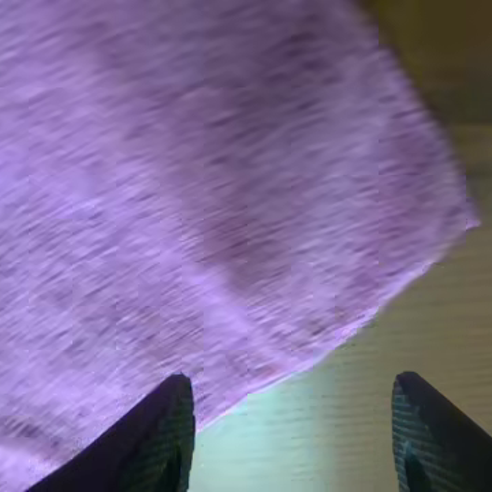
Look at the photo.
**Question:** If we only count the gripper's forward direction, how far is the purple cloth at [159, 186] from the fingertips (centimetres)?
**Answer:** 3.4 cm

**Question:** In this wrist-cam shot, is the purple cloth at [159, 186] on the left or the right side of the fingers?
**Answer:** left

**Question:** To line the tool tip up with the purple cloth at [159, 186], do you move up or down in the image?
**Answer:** up

